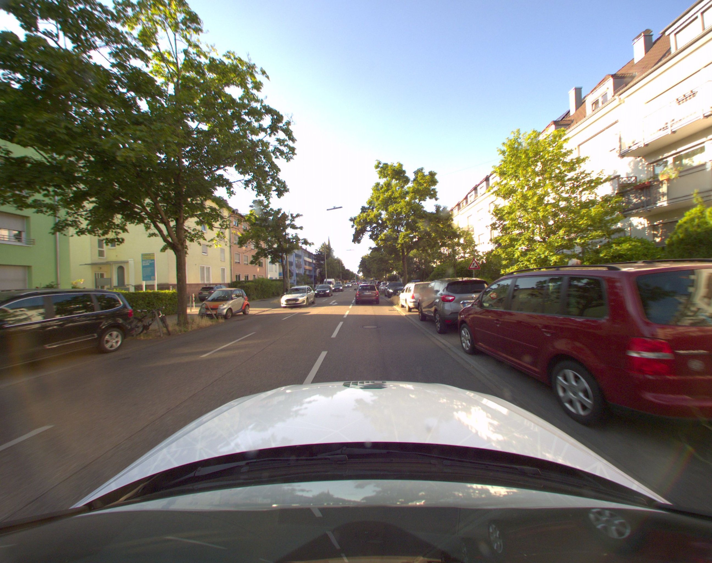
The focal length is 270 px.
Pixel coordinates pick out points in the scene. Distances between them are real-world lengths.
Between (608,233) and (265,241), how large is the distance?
23506 millimetres

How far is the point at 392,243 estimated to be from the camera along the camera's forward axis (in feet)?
57.1

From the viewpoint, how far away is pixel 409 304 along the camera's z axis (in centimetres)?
1305

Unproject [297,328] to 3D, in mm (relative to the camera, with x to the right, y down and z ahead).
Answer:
(-2165, 1657, 9119)

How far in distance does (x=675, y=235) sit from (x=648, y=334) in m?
11.5

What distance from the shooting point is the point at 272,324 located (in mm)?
10935

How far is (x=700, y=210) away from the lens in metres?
9.13

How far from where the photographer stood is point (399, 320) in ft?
34.7

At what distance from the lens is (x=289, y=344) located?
266 inches

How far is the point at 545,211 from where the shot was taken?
1174cm

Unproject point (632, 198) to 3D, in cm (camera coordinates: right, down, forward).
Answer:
(1298, -382, 1275)

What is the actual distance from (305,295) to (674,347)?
719 inches

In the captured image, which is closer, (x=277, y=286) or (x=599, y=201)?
(x=599, y=201)

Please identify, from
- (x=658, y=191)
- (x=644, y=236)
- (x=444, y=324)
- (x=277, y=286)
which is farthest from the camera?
(x=277, y=286)

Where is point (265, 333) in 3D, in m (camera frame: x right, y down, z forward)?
(-3.14, 1.74, 8.77)

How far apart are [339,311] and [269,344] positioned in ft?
26.1

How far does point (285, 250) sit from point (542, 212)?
19853 millimetres

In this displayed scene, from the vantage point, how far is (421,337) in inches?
293

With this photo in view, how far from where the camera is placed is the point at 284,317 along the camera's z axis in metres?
13.2

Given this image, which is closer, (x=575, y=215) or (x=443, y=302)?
(x=443, y=302)

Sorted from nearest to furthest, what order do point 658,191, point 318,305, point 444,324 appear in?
point 444,324 < point 658,191 < point 318,305

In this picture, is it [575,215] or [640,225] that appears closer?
[575,215]

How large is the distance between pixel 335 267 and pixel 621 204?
171ft
